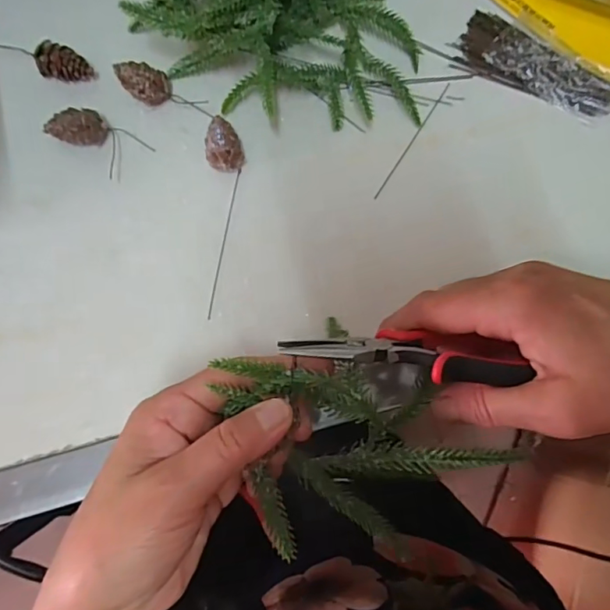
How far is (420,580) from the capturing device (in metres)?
0.345

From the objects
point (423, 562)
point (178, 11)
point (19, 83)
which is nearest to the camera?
point (178, 11)

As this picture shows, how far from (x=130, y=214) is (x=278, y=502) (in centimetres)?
20.2

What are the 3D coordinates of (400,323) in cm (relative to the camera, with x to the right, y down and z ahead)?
(4.7, 0.9, 24.8)

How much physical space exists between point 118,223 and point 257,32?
0.144 m

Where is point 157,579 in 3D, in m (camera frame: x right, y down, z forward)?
(-0.058, 0.108, 0.202)

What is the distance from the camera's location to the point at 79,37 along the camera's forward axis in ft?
1.142

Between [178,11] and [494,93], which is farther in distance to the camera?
[494,93]

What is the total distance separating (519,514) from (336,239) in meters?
0.770

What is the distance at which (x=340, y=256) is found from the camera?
1.051 feet

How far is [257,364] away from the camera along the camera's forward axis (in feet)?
0.756

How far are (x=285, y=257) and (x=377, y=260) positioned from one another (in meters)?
0.057

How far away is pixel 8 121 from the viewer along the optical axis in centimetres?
33.6

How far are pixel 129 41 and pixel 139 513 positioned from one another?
12.11 inches

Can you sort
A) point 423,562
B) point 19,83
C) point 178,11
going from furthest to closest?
point 423,562, point 19,83, point 178,11

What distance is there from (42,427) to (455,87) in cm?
33.8

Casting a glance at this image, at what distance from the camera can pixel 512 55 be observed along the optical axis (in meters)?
0.339

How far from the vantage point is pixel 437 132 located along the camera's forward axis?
1.101 feet

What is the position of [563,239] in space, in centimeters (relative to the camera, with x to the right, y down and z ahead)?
(16.5, -4.2, 32.3)

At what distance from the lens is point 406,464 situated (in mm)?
226

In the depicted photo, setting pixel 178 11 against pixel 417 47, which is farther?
pixel 417 47

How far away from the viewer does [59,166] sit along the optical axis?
12.91 inches

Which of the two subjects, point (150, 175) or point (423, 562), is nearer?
point (150, 175)
